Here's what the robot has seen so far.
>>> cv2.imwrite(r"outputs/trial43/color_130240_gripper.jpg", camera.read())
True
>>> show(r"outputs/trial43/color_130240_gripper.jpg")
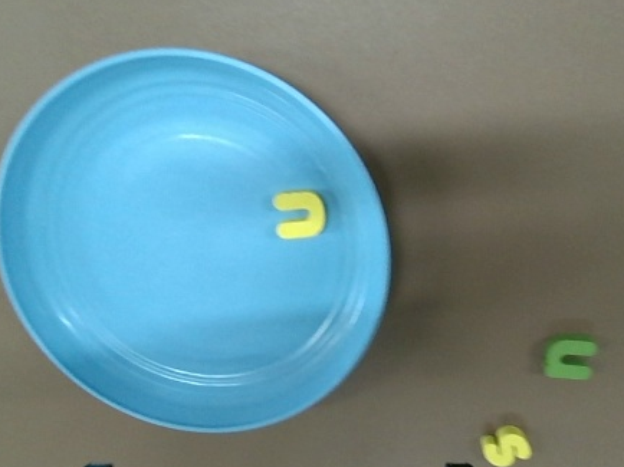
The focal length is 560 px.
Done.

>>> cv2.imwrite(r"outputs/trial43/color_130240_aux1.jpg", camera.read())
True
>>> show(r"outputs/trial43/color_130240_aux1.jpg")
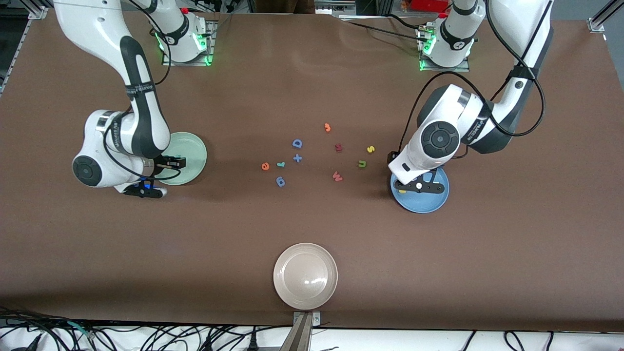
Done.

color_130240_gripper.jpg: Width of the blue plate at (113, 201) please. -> 19.5 cm
